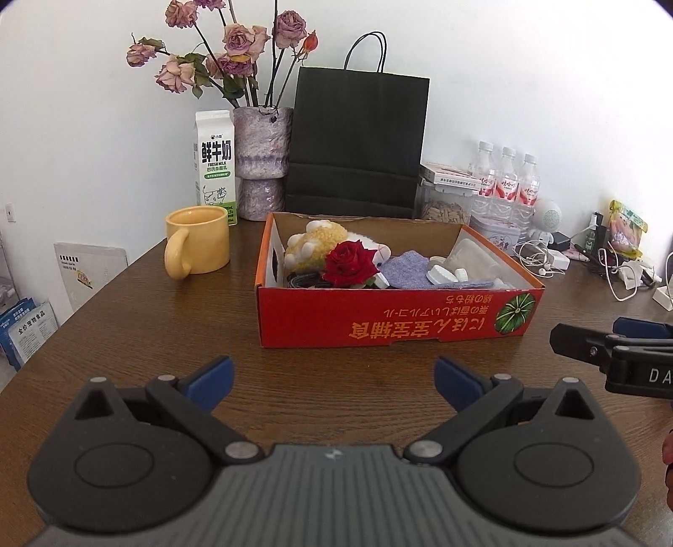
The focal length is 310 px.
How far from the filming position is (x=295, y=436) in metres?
0.216

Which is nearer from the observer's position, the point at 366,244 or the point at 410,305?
the point at 410,305

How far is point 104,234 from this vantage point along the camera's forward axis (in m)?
0.808

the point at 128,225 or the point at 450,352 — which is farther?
the point at 128,225

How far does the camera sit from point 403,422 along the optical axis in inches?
9.23

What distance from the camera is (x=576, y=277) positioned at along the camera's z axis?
54.5 centimetres

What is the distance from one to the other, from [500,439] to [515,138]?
0.766 meters

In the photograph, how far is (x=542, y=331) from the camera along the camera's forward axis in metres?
0.359

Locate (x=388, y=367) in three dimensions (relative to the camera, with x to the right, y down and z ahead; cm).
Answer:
(5.2, 8.3, 29.3)

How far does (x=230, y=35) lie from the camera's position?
0.375m

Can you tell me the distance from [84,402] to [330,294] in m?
0.223

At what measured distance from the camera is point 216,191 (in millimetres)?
561

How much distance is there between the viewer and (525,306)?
12.67 inches

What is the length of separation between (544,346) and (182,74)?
69.5cm

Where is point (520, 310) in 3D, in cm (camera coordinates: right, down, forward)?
(21.9, 3.5, 32.4)

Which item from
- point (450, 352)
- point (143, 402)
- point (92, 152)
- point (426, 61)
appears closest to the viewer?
point (143, 402)

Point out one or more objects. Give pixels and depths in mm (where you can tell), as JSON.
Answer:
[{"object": "plush toy", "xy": [319, 245], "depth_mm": 364}, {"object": "clear plastic bottle", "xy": [470, 256]}, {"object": "yellow mug", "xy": [198, 242], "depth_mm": 399}, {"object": "purple cloth", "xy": [411, 269], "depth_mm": 387}, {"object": "red cardboard box", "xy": [391, 319], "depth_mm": 300}]

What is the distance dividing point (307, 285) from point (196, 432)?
0.309 m
